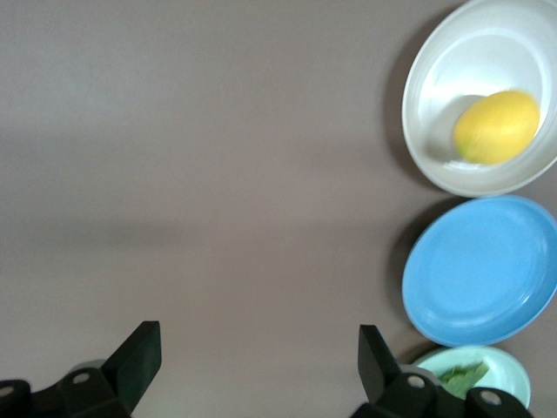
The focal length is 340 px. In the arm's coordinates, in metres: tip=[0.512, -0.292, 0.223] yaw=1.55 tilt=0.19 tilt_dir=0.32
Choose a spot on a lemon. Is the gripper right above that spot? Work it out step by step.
Lemon: pixel (496, 126)
Going straight down, the gripper lands at: (259, 215)
Offset right in the image: about 0.221 m
Offset up in the image: about 0.096 m
Image right, in the arm's axes = (cos(yaw), sin(yaw)) = (cos(1.55), sin(1.55)) = (0.021, 1.000)
Image up, in the arm's axes = (-sin(yaw), cos(yaw)) = (-1.000, 0.021)
Move = offset right * image right + offset up * image up = 0.221 * (0.021, 1.000) + 0.096 * (-1.000, 0.021) = (-0.091, 0.223) m
New position = tip + move = (0.512, -0.292) + (-0.091, 0.223) = (0.421, -0.069) m
Length of the move = sqrt((-0.091)^2 + 0.223^2) = 0.241 m
Lined up (within 0.02 m)? 0.241 >= 0.02, so no
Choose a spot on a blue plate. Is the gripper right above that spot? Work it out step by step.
Blue plate: pixel (482, 270)
Going straight down, the gripper lands at: (259, 215)
Offset right in the image: about 0.277 m
Offset up in the image: about -0.081 m
Image right, in the arm's axes = (cos(yaw), sin(yaw)) = (cos(1.55), sin(1.55)) = (0.021, 1.000)
Image up, in the arm's axes = (-sin(yaw), cos(yaw)) = (-1.000, 0.021)
Move = offset right * image right + offset up * image up = 0.277 * (0.021, 1.000) + (-0.081) * (-1.000, 0.021) = (0.087, 0.275) m
New position = tip + move = (0.512, -0.292) + (0.087, 0.275) = (0.599, -0.017) m
Length of the move = sqrt(0.087^2 + 0.275^2) = 0.288 m
Lined up (within 0.02 m)? 0.288 >= 0.02, so no
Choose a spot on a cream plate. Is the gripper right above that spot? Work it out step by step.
Cream plate: pixel (435, 112)
Going straight down, the gripper lands at: (259, 215)
Offset right in the image: about 0.192 m
Offset up in the image: about 0.109 m
Image right, in the arm's axes = (cos(yaw), sin(yaw)) = (cos(1.55), sin(1.55)) = (0.021, 1.000)
Image up, in the arm's axes = (-sin(yaw), cos(yaw)) = (-1.000, 0.021)
Move = offset right * image right + offset up * image up = 0.192 * (0.021, 1.000) + 0.109 * (-1.000, 0.021) = (-0.105, 0.194) m
New position = tip + move = (0.512, -0.292) + (-0.105, 0.194) = (0.407, -0.098) m
Length of the move = sqrt((-0.105)^2 + 0.194^2) = 0.221 m
Lined up (within 0.02 m)? 0.221 >= 0.02, so no
